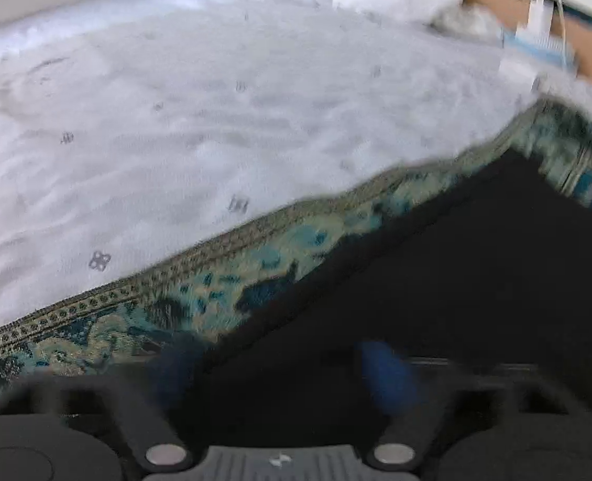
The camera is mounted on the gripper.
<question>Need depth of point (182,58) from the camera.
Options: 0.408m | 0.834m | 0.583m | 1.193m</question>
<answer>0.408m</answer>
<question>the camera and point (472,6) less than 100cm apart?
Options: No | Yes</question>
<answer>Yes</answer>
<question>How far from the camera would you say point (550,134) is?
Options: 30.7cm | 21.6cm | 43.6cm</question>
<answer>30.7cm</answer>
